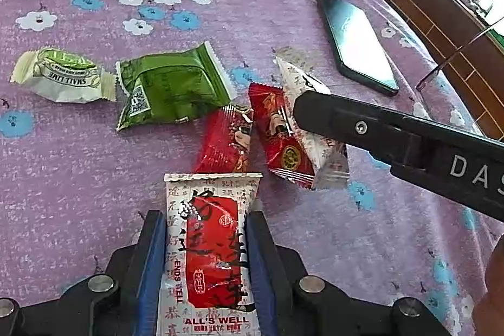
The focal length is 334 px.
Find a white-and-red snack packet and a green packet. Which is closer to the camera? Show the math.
White-and-red snack packet: pixel (211, 258), depth ≈ 10.7 cm
Green packet: pixel (173, 88), depth ≈ 16.6 cm
Depths: 10.7 < 16.6
Closer to the camera: white-and-red snack packet
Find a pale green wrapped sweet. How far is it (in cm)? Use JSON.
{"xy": [62, 75], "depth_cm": 15.1}
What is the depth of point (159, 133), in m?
0.17
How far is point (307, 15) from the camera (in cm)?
32.9
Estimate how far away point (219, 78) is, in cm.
17.1
